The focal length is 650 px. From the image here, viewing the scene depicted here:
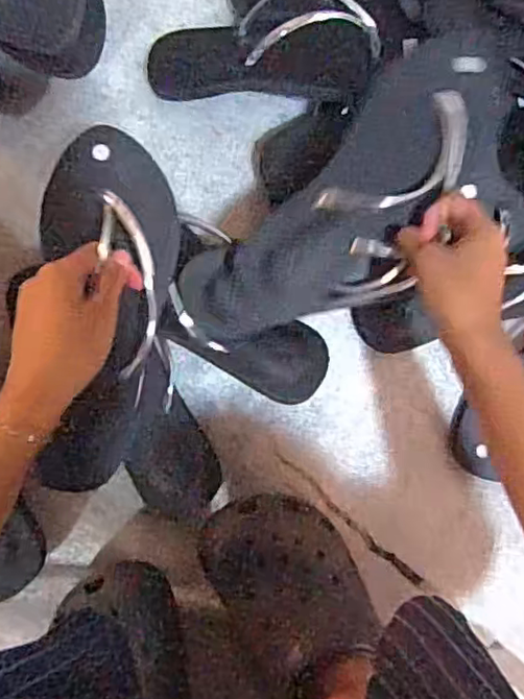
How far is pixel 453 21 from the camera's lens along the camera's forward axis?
498 millimetres

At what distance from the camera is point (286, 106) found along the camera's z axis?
561 mm

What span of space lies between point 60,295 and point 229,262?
6.36 inches

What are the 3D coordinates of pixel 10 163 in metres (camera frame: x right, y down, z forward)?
(-0.216, -0.162, 0.559)

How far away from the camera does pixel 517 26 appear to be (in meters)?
0.491

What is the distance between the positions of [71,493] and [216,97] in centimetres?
35.8

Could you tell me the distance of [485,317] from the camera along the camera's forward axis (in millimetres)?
415

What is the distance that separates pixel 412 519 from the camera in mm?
567

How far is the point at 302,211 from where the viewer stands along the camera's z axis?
51.0 cm

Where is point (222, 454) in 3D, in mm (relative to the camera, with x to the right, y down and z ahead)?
(-32, 86, 558)

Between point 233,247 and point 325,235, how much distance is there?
2.91 inches

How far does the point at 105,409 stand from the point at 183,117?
26.2cm

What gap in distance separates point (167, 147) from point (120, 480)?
28.7 centimetres

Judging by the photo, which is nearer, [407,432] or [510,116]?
[510,116]

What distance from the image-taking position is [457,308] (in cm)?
41.8

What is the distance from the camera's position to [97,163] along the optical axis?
471 millimetres

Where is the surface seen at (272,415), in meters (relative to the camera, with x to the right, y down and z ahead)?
(0.010, 0.056, 0.568)

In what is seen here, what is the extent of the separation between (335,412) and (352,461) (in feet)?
0.143

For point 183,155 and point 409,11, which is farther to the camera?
point 183,155

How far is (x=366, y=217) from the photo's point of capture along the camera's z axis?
500 mm
